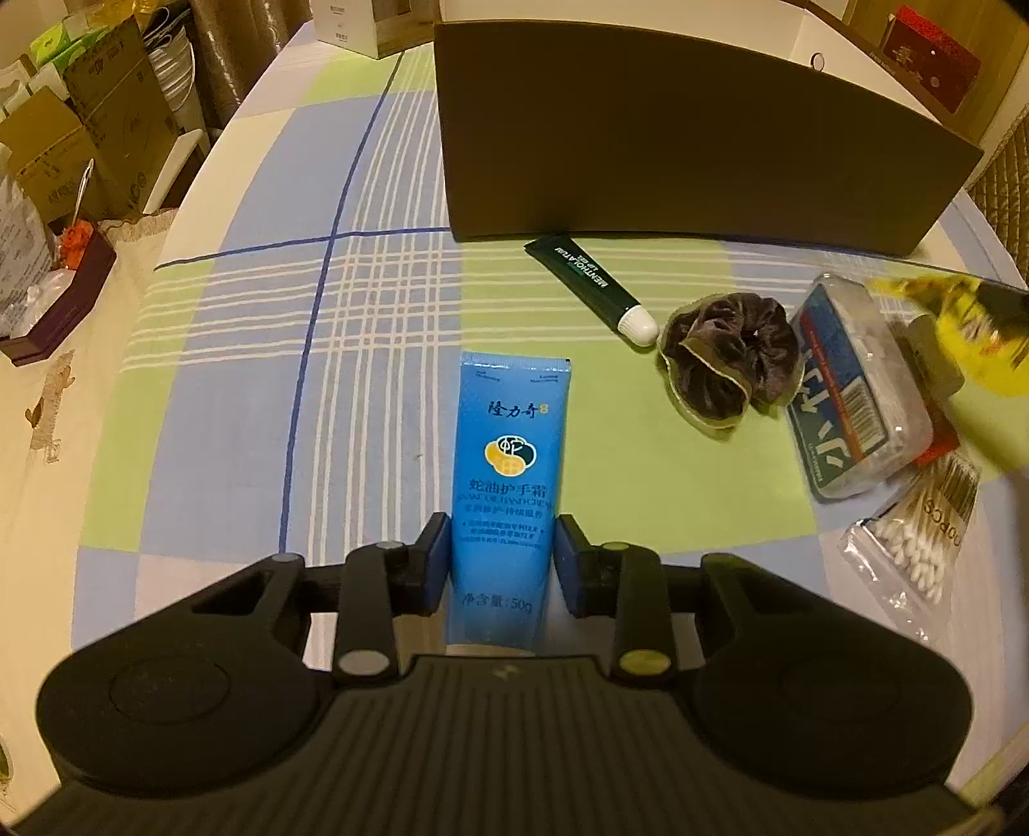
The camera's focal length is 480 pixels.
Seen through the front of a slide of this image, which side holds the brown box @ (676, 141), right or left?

Right

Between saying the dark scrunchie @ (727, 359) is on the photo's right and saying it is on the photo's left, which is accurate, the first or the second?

The first

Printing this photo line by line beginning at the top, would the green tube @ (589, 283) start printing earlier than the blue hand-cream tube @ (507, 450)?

Yes

